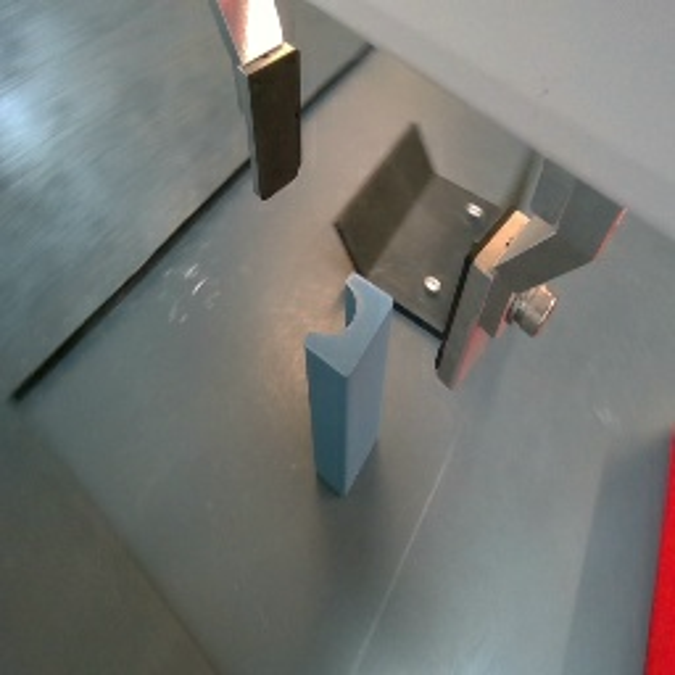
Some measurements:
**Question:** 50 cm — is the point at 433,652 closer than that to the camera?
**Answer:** Yes.

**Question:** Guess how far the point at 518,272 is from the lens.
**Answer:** 9.7 cm.

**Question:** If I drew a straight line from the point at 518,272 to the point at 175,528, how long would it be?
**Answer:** 21.9 cm.

